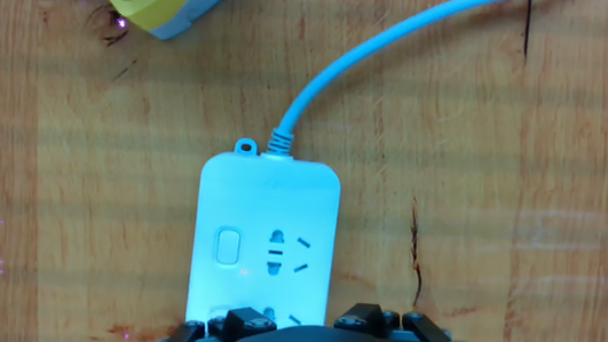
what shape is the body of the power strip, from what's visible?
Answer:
rectangular with rounded corners
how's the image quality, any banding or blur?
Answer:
a bit soft, with faint horizontal dark bands
Give me the depth of the spot at pixel (x=391, y=30). Reply in plain English.
Answer:
Somewhere near 27.7 centimetres.
Is the camera more than 20 centimetres away from the spot at pixel (x=590, y=240)?
Answer:
Yes
Work out how far the power strip @ (x=265, y=237) is from the camera's viewpoint. Reply in plain English.
Answer:
That's 27.3 centimetres.
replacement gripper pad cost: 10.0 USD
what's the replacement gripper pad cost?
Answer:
10.0 USD
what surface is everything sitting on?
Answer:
It's all on a light brown wood-grain surface with a few dark cracks or marks.
Estimate how far the spot at pixel (x=323, y=78) lies from the power strip @ (x=265, y=237) in the physical scene. Reply in plain English.
Answer:
It comes to 9.0 centimetres.
